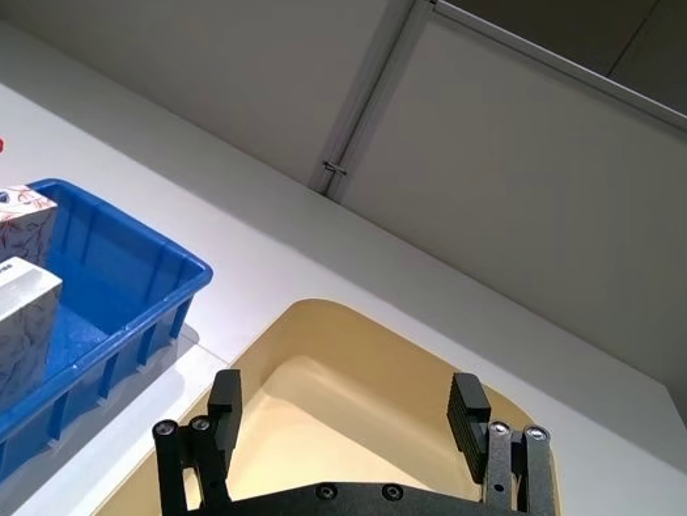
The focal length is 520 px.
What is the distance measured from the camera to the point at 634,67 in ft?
3.42

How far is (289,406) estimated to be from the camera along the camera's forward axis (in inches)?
17.75

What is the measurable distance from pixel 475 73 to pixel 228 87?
0.40m

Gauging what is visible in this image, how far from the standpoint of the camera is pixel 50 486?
12.34 inches

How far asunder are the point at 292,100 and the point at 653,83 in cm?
73.7

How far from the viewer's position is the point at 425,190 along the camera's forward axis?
2.756ft

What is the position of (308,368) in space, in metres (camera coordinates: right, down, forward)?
(-0.035, 0.107, 0.499)

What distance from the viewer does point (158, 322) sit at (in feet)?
1.28

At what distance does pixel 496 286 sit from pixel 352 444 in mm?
509

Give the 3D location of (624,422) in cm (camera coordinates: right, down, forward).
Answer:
(36.4, 21.3, 68.3)

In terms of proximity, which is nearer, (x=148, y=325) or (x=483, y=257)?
(x=148, y=325)

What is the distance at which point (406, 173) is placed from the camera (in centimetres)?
83.7

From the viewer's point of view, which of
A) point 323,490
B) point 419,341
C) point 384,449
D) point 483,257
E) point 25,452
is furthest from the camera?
point 483,257

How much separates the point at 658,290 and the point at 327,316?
1.954 ft

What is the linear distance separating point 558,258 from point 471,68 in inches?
12.74

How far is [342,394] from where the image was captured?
490 mm

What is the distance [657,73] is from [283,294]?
910 millimetres

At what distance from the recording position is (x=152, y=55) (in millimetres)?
877

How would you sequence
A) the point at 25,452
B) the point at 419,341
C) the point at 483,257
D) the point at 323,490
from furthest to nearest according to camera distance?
the point at 483,257 > the point at 419,341 > the point at 25,452 > the point at 323,490

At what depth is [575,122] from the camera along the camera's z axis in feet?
2.41

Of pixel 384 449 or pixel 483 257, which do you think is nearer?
pixel 384 449

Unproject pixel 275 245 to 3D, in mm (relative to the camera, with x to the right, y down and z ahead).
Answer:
(-91, -16, 680)
